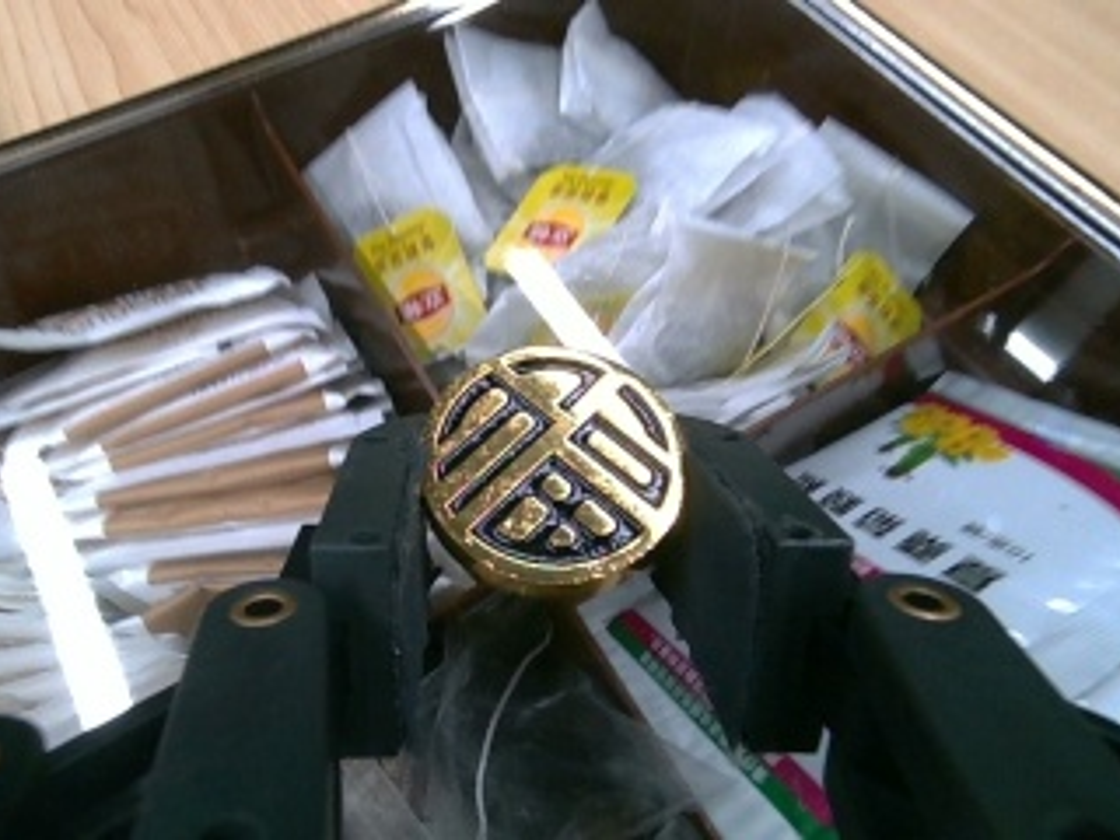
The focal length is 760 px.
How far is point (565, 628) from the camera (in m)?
0.121
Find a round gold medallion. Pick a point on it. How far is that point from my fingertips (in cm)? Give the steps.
Where the fingertips would meet: at (538, 464), depth ≈ 11.2 cm
Round gold medallion: at (554, 481), depth ≈ 9.2 cm
Ahead = object depth − fingertip depth = 9.2 − 11.2 = -2.0 cm
Right of the fingertips ≈ 0.0 cm
Down from the fingertips ≈ 0.1 cm
Distance = √(ahead² + right² + down²) = √((-2.0)² + 0.0² + 0.1²) = 2.0 cm
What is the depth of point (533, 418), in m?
0.097
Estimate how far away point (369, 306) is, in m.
0.164
